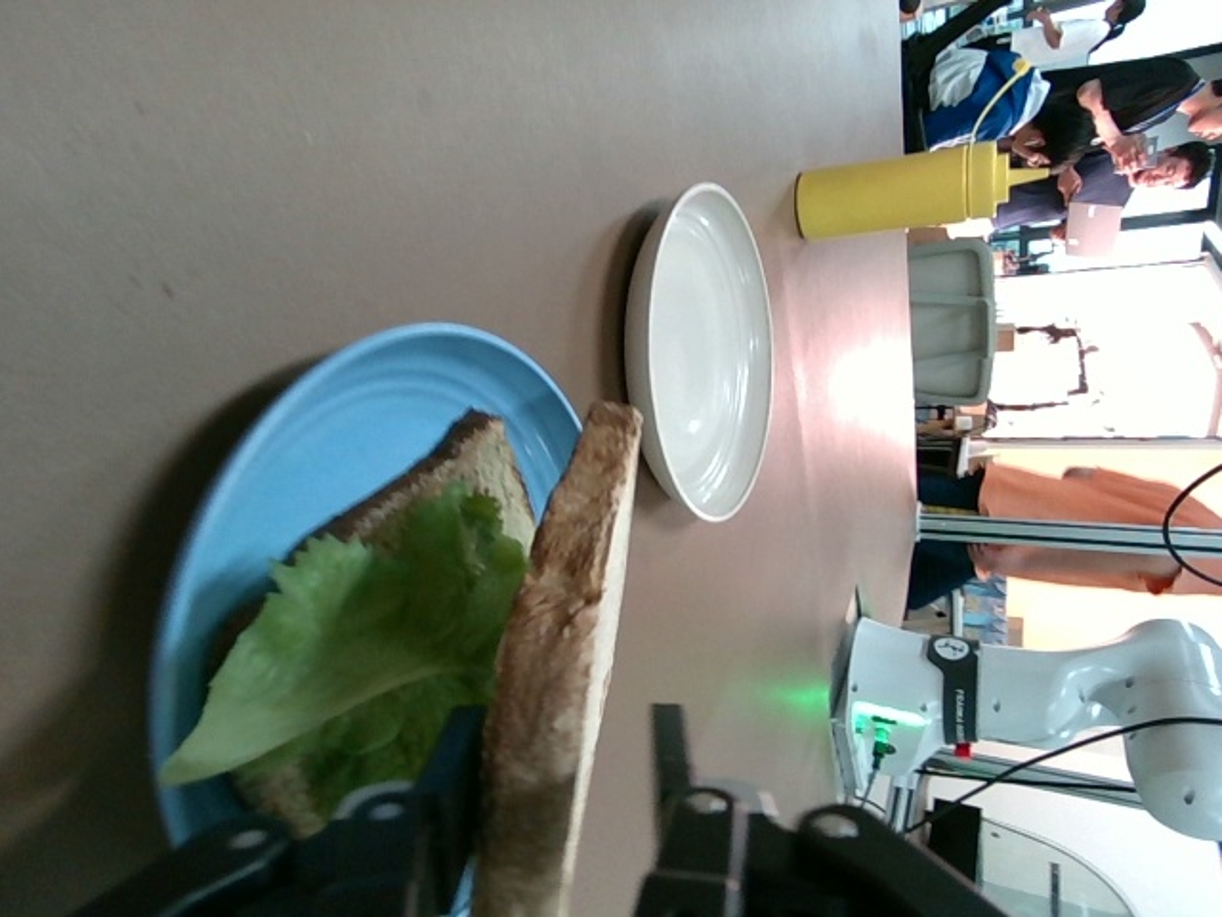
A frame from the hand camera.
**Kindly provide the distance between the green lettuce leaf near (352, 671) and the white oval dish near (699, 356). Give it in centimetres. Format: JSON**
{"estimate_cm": 34.2}

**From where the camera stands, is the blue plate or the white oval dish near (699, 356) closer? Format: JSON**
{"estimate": "blue plate"}

